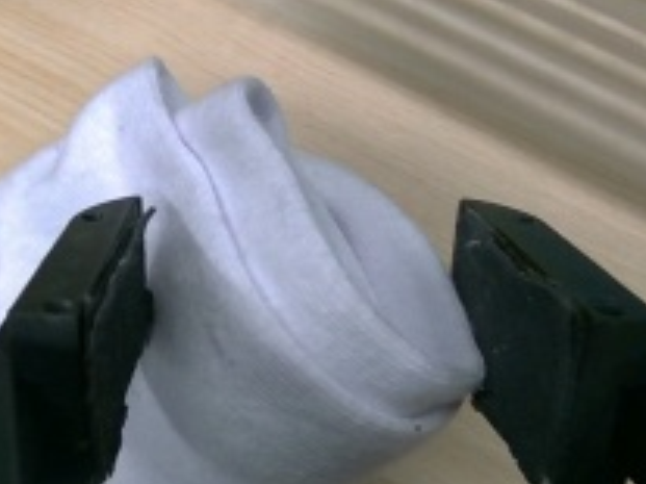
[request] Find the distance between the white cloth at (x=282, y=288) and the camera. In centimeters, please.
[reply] 9.1cm
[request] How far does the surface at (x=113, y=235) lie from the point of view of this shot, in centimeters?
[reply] 8.4cm
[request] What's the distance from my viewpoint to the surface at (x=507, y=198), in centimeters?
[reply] 15.5cm
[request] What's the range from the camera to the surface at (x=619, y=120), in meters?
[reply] 0.155m
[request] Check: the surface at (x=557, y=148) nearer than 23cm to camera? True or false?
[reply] true
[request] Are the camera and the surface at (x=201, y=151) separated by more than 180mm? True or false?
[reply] false
